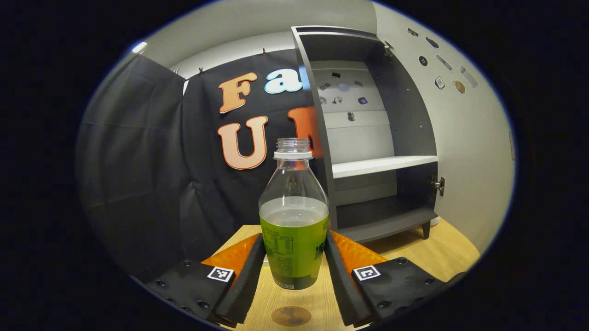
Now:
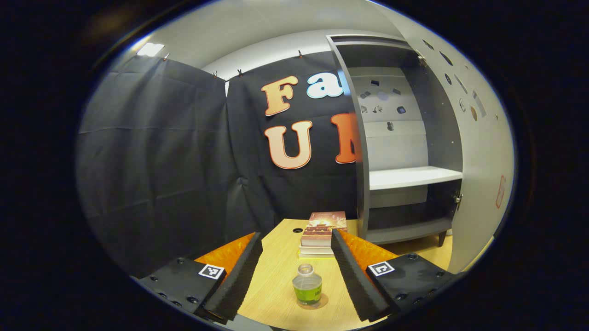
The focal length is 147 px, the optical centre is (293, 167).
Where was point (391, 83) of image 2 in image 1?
[353, 76]
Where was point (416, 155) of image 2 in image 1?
[379, 146]
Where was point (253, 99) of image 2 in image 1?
[209, 97]
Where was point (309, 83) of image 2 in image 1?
[268, 79]
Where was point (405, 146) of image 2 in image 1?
[369, 137]
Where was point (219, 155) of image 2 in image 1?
[171, 156]
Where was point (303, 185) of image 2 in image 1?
[259, 187]
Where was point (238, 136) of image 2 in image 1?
[191, 136]
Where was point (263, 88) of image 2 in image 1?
[220, 85]
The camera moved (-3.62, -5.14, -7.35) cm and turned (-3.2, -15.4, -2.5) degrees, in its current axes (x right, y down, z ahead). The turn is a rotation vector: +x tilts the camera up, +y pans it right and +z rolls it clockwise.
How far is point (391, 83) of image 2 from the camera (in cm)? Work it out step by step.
Same point in image 1: (353, 76)
Lens distortion: too large to triangulate
Estimated depth ≈ 50.7 cm
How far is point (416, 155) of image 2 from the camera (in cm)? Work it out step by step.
Same point in image 1: (379, 146)
Lens distortion: too large to triangulate
Estimated depth ≈ 50.3 cm
